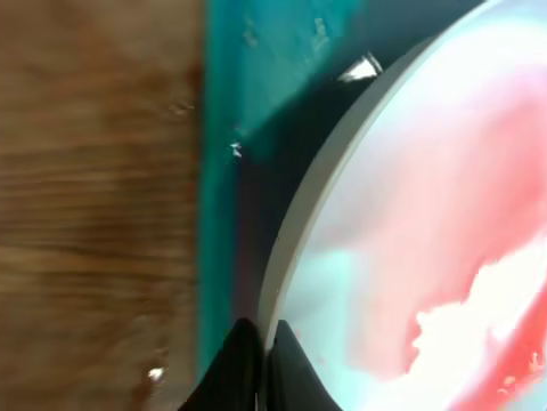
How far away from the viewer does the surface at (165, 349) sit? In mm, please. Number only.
179
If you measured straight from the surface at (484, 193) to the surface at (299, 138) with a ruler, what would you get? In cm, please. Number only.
7.6
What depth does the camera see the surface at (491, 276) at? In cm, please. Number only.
14.7
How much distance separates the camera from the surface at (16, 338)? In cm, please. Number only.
17.2
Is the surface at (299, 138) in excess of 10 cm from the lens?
Yes.
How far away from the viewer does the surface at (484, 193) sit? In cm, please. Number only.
13.7
